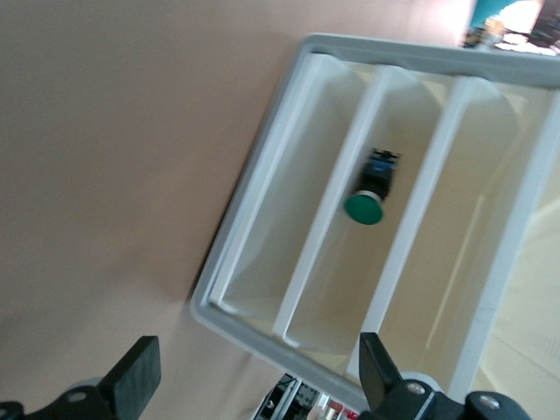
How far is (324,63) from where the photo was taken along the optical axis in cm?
31.0

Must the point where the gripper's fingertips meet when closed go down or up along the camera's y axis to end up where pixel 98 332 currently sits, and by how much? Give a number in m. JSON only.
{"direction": "down", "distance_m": 0.021}

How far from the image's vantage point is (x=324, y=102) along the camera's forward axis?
0.350 m

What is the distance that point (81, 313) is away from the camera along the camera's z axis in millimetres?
217

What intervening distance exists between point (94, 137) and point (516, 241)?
0.899ft

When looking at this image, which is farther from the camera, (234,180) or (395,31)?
(395,31)

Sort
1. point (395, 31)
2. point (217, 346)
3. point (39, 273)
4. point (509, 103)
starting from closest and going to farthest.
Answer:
1. point (39, 273)
2. point (509, 103)
3. point (217, 346)
4. point (395, 31)

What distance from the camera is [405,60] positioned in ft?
0.916

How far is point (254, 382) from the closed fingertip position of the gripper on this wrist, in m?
0.460

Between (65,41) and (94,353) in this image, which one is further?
(94,353)

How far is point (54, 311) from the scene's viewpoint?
0.656 ft

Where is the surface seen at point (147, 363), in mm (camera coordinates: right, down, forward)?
(-55, 61, 137)

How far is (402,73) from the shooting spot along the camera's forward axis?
0.287m

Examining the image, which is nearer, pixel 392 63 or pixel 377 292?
pixel 377 292

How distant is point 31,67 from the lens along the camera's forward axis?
0.487 feet

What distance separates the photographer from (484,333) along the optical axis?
225 mm

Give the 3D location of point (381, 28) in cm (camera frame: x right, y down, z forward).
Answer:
(14.2, -26.9, 48.7)

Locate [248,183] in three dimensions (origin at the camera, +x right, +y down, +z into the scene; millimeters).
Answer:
(-30, -27, 305)

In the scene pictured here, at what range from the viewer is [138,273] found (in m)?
0.248

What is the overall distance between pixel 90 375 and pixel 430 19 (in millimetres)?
762

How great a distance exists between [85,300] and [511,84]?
343 mm

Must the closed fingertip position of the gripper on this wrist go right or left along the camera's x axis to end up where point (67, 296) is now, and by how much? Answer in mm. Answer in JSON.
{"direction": "left", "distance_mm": 120}

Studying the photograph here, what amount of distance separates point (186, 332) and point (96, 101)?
236mm

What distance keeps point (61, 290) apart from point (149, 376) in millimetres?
100

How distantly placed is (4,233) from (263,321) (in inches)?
7.93

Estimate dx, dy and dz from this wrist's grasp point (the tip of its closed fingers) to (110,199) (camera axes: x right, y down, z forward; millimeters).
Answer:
(-95, -71, 42)

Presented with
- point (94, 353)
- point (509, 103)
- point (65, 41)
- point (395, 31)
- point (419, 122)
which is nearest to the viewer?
point (65, 41)
